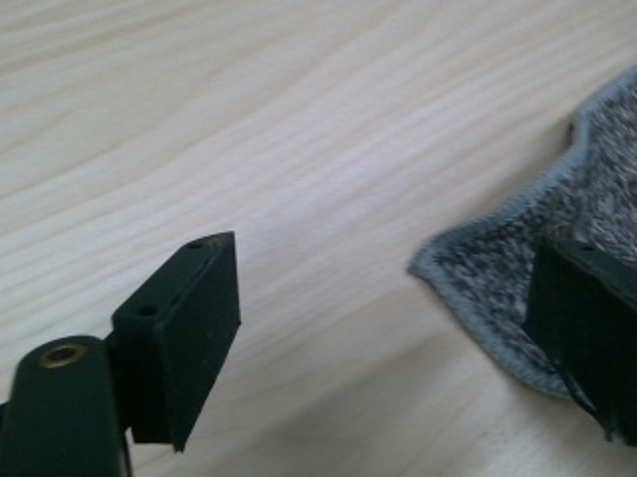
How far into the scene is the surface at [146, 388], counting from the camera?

6.9 cm

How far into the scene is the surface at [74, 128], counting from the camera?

15.2 cm

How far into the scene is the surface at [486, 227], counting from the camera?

14.0 cm

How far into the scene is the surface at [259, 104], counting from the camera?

15.8 cm

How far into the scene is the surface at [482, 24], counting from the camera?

17.9 cm

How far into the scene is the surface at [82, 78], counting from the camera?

16.0 cm

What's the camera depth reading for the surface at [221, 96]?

15.9 cm

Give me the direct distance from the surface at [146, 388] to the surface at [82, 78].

13.5 cm

